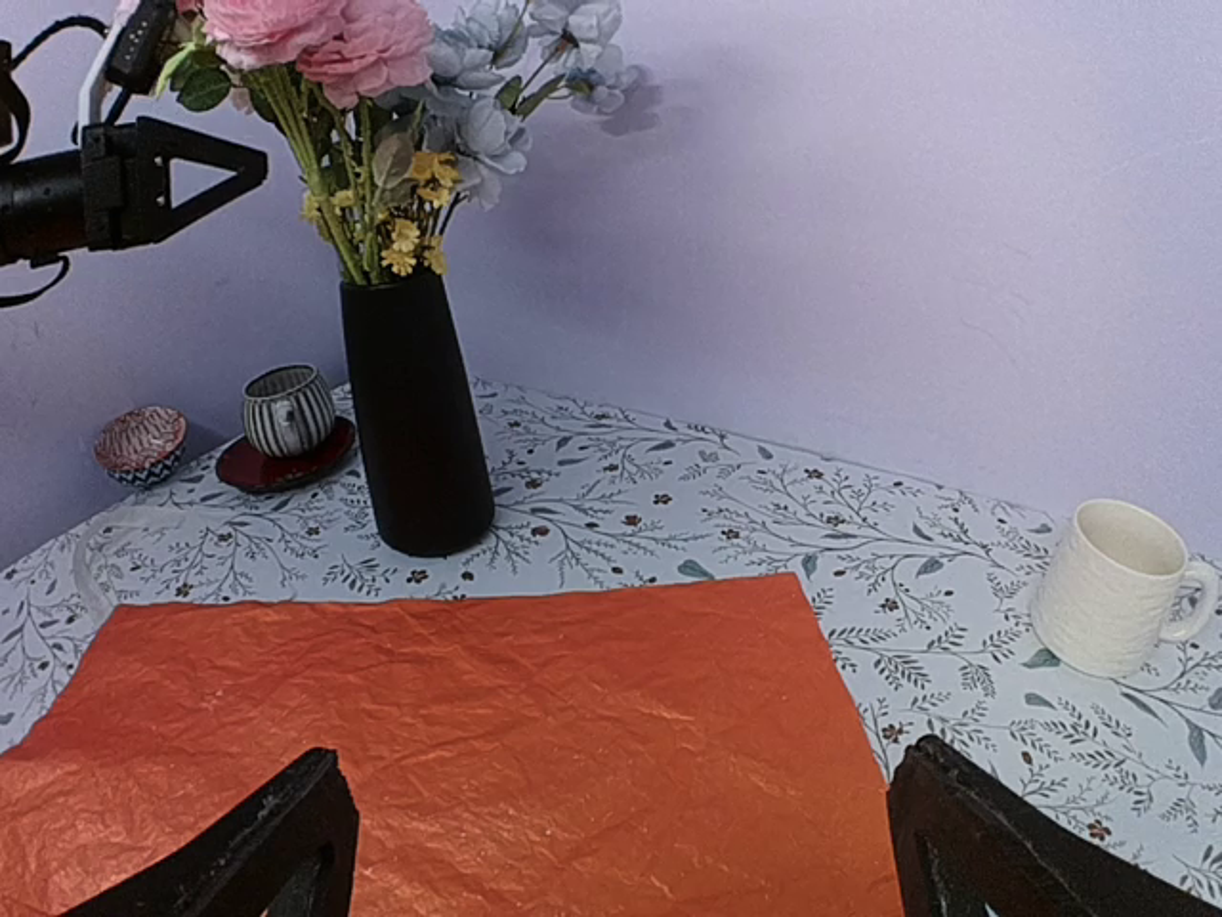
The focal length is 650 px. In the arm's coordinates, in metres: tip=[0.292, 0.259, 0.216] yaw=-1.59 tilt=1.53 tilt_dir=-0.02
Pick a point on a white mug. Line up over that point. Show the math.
White mug: at (1104, 597)
Where the gripper would land: below the image
Gap right in the image: about 0.295 m
Gap up in the image: about 0.179 m
Image right, in the arm's axes = (cos(yaw), sin(yaw)) = (cos(-1.59), sin(-1.59)) = (-0.019, -1.000)
Image up, in the arm's axes = (-sin(yaw), cos(yaw)) = (1.000, -0.019)
Move = gap right * image right + gap up * image up = 0.295 * (-0.019, -1.000) + 0.179 * (1.000, -0.019) = (0.173, -0.298) m
Goal = tip + move = (0.292, 0.259) + (0.173, -0.298) = (0.465, -0.039) m
Length of the move = sqrt(0.173^2 + (-0.298)^2) = 0.345 m
Lined up already (within 0.02 m)? 0.345 >= 0.02, so no
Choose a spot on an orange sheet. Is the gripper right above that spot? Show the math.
Orange sheet: at (642, 749)
Where the gripper would land: below the image
Gap right in the image: about 0.004 m
Gap up in the image: about 0.158 m
Image right, in the arm's axes = (cos(yaw), sin(yaw)) = (cos(-1.59), sin(-1.59)) = (-0.019, -1.000)
Image up, in the arm's axes = (-sin(yaw), cos(yaw)) = (1.000, -0.019)
Move = gap right * image right + gap up * image up = 0.004 * (-0.019, -1.000) + 0.158 * (1.000, -0.019) = (0.158, -0.007) m
Goal = tip + move = (0.292, 0.259) + (0.158, -0.007) = (0.450, 0.252) m
Length of the move = sqrt(0.158^2 + (-0.007)^2) = 0.158 m
Lined up (within 0.02 m)? 0.158 >= 0.02, so no
